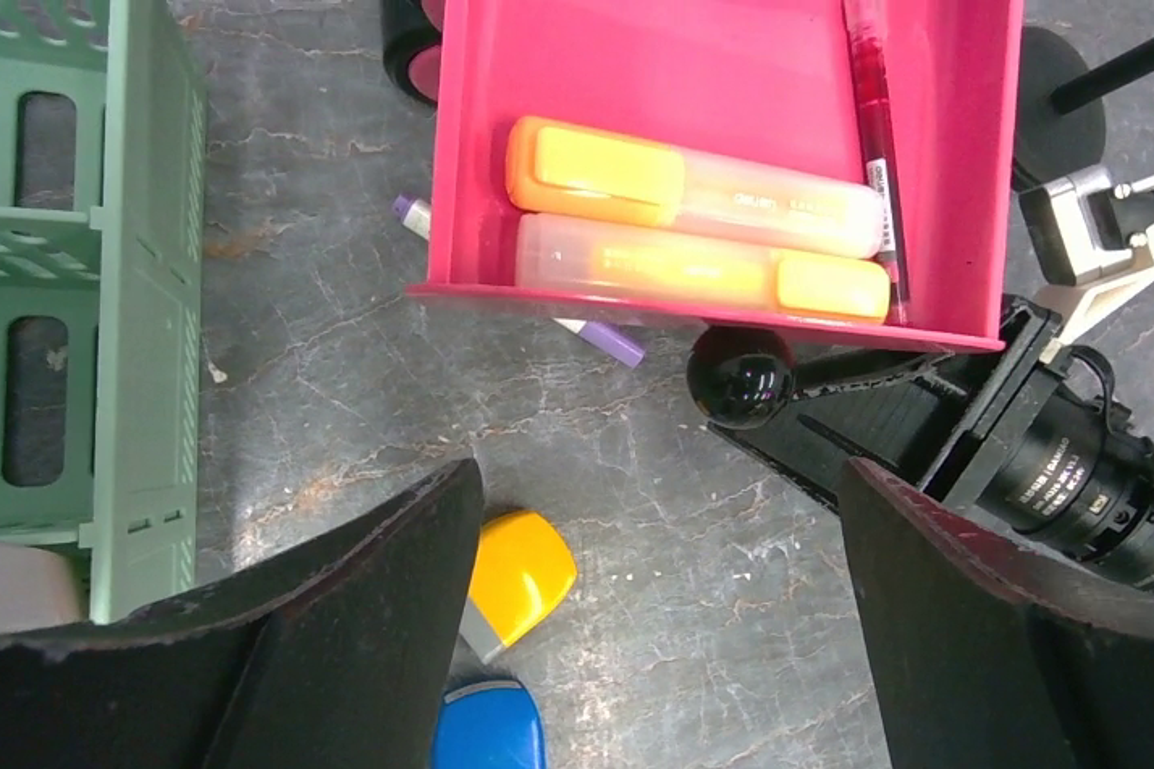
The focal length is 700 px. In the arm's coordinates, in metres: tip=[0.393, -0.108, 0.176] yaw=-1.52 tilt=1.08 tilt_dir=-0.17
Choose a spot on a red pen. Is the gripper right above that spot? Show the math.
Red pen: pixel (873, 128)
Where the gripper would land: (516, 486)
Offset right in the picture: about 0.089 m
Offset up in the picture: about 0.115 m
Picture right, in the arm's axes = (cos(yaw), sin(yaw)) = (cos(-1.52), sin(-1.52)) = (0.051, -0.999)
Picture up, in the arm's axes = (-sin(yaw), cos(yaw)) = (0.999, 0.051)
Move = offset right * picture right + offset up * picture up = 0.089 * (0.051, -0.999) + 0.115 * (0.999, 0.051) = (0.119, -0.083) m
Target = tip + move = (0.393, -0.108) + (0.119, -0.083) = (0.512, -0.191) m
Distance to move = sqrt(0.119^2 + (-0.083)^2) = 0.145 m
Lined up (within 0.02 m)? 0.145 >= 0.02, so no
